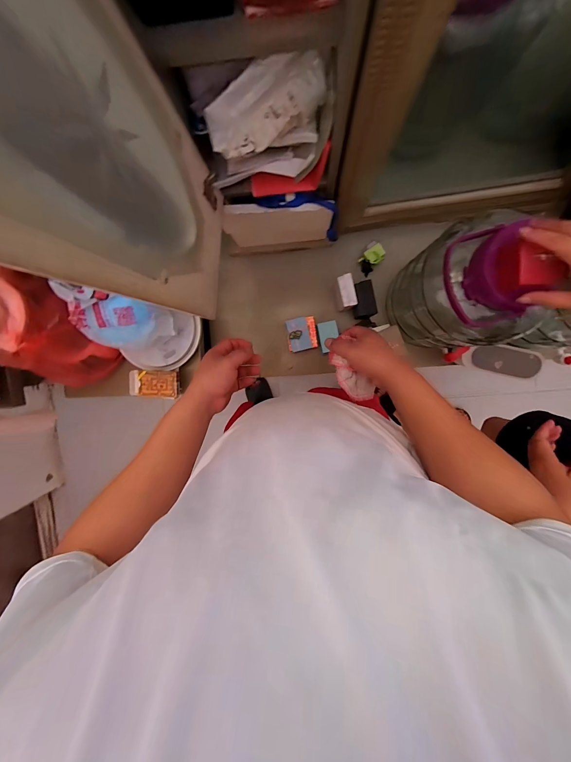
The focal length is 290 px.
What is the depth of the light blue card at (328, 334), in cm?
73.6
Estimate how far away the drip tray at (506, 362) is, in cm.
68.5
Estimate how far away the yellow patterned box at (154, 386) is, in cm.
66.1
